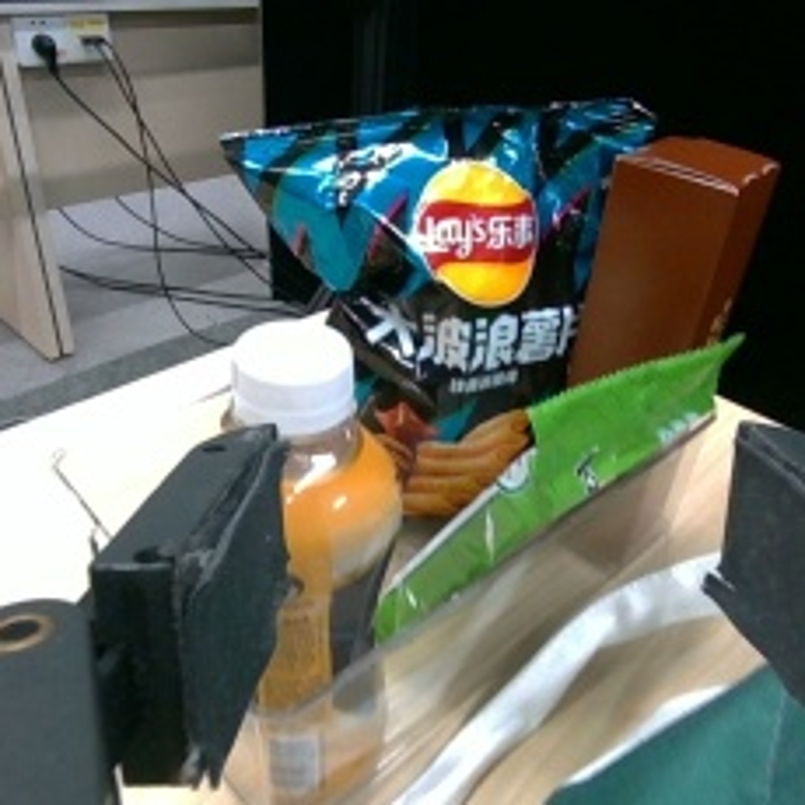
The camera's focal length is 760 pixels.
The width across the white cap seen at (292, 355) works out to 1.1 inches.
